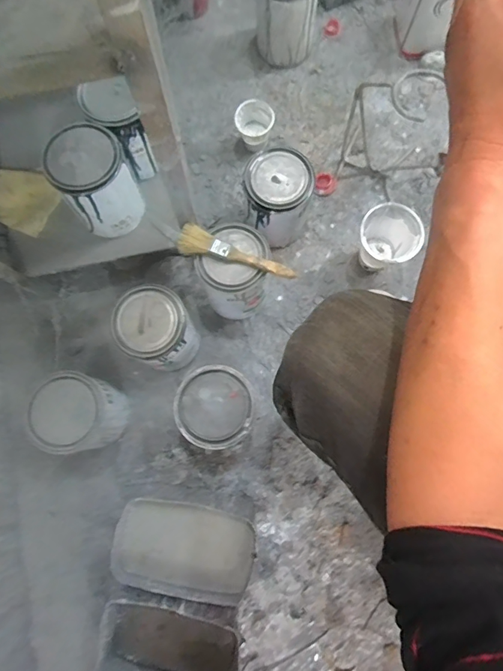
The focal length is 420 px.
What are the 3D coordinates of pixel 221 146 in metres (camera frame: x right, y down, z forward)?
(-0.056, -0.353, 0.785)

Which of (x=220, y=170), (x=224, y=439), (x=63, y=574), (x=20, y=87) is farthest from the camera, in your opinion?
(x=220, y=170)

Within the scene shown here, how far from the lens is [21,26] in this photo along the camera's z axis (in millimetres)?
320

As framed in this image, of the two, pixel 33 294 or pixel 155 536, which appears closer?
pixel 155 536

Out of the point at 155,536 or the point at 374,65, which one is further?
the point at 374,65

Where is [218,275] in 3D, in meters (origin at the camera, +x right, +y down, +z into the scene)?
(-0.047, -0.084, 0.590)

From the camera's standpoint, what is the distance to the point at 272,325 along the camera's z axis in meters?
0.714

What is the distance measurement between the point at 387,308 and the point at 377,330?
0.100ft

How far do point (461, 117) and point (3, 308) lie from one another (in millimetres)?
677

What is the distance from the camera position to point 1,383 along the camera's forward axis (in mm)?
656

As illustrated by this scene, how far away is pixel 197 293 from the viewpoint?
2.386 feet

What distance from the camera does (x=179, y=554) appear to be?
0.571 meters

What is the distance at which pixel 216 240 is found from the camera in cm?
58.6

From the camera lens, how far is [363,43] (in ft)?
2.738

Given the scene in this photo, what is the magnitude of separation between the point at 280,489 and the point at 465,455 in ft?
1.529

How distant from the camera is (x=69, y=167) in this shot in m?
0.553

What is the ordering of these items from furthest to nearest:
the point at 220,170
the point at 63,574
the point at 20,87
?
the point at 220,170 > the point at 63,574 > the point at 20,87

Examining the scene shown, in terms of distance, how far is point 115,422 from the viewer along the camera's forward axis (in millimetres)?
605

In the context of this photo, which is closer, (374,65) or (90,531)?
(90,531)

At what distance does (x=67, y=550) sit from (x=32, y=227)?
0.514 meters

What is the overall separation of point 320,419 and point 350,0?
894mm

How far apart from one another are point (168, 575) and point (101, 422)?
223 mm

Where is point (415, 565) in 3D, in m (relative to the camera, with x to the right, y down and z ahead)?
(0.095, 0.134, 0.244)
